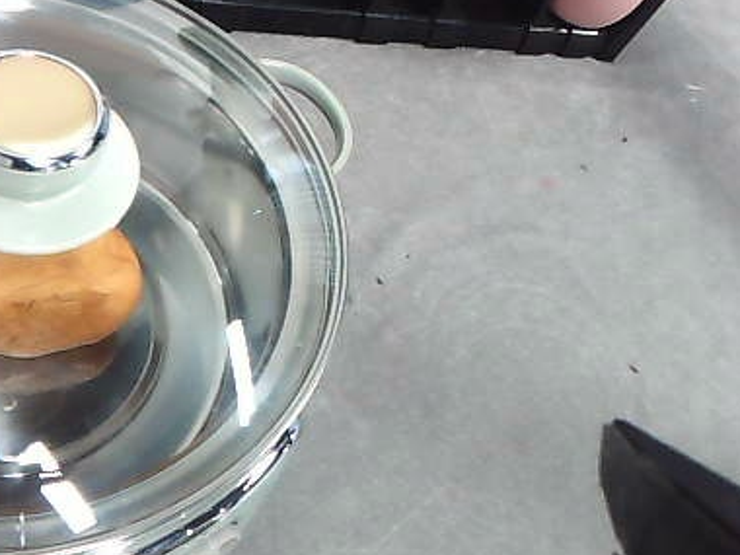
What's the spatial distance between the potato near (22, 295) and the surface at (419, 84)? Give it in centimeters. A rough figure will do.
36
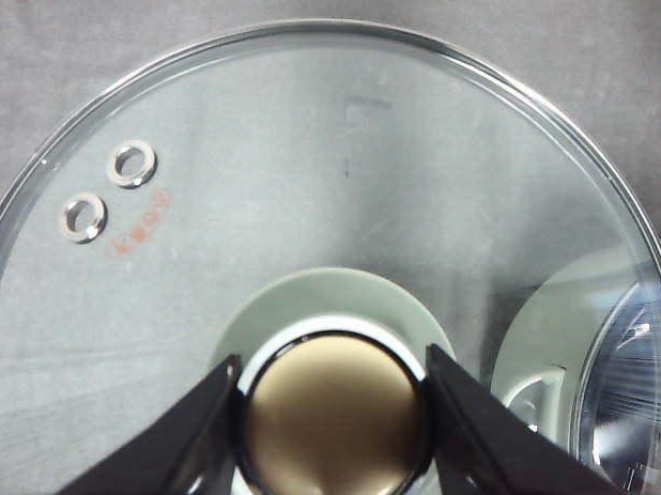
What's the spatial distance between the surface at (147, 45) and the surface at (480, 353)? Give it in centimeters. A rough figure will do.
39
